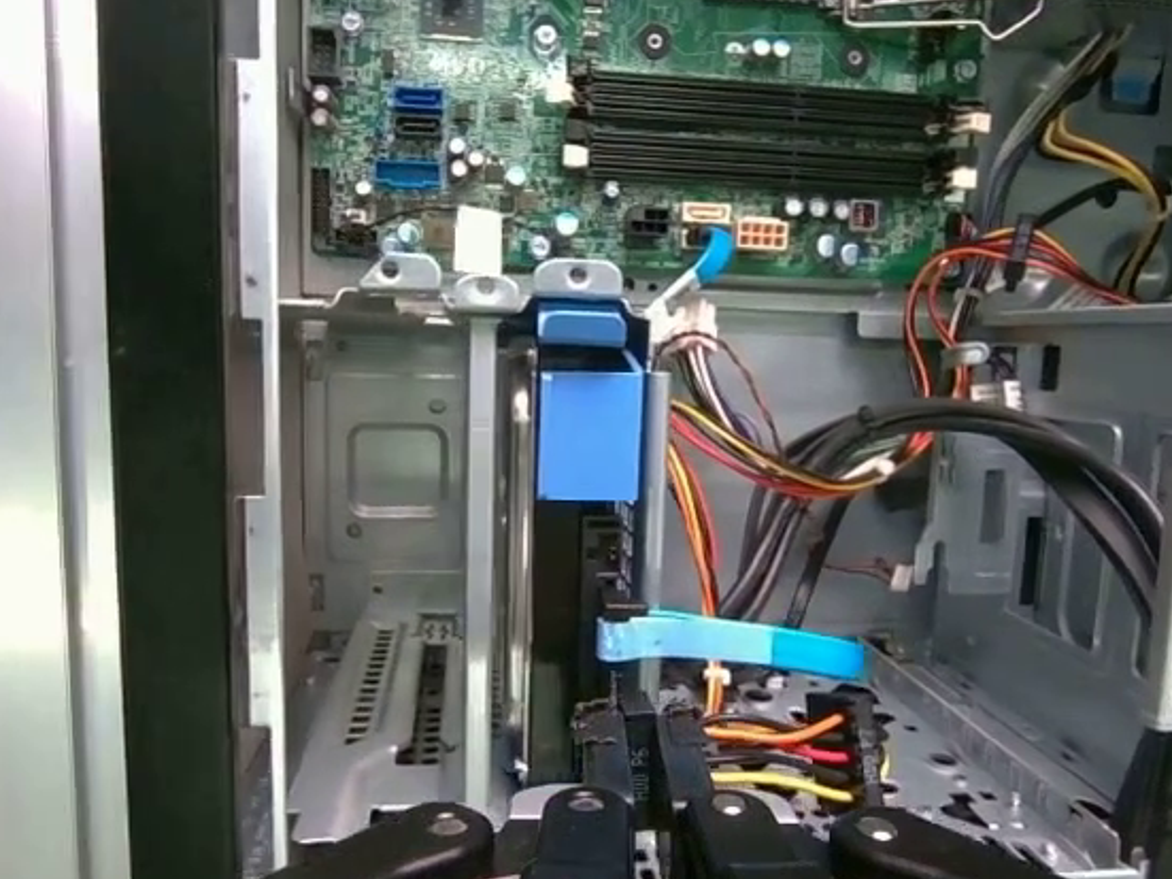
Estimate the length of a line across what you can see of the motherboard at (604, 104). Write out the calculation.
Real size ≈ 23.9 cm
Edge pixels: (305, 104), (975, 104)
Size in the image = 975 - 305 = 670 px
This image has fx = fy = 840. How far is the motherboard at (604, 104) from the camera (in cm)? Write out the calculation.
Distance = focal length · real size / size in the image = 840 · 23.9 / 670 = 30.0 cm
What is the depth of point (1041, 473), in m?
0.25
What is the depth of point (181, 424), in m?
0.14
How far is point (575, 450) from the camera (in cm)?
17.0
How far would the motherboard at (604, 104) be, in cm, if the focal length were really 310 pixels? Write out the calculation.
Distance = focal length · real size / size in the image = 310 · 23.9 / 670 = 11.1 cm
